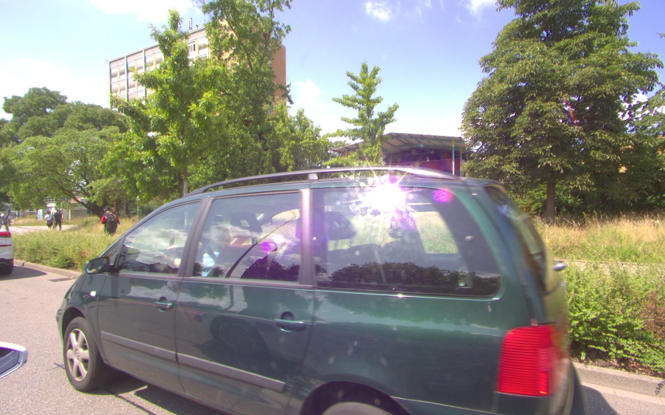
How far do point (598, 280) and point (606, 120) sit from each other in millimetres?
11207

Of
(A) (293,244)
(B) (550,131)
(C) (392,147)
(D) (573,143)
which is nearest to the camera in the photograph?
(A) (293,244)

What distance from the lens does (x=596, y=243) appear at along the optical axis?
9.28 m

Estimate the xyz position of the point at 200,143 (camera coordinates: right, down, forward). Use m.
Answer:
(-2.89, -1.34, 7.59)

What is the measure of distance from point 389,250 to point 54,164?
35.8m

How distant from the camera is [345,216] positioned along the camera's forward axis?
2.00m

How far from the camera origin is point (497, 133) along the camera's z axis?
13902mm

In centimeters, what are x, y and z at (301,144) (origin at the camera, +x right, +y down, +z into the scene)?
(-173, -335, 1926)

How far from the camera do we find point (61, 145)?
88.6 ft

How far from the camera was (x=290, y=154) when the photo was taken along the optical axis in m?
18.7

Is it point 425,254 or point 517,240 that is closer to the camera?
point 517,240

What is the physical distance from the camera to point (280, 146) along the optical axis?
21.5 meters

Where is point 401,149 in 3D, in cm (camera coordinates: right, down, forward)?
(979, -784, 4910)

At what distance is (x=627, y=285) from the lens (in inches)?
140

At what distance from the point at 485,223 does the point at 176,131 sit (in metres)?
7.88

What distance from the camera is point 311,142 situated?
17.5m

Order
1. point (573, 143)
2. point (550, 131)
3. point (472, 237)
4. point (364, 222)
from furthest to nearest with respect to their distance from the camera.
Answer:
point (573, 143)
point (550, 131)
point (364, 222)
point (472, 237)

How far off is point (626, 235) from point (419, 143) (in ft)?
126

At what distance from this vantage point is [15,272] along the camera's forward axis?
9475 mm

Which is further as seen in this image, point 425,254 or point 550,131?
point 550,131

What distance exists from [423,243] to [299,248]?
109cm

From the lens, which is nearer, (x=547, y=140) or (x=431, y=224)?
(x=431, y=224)

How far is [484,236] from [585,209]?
2151 cm
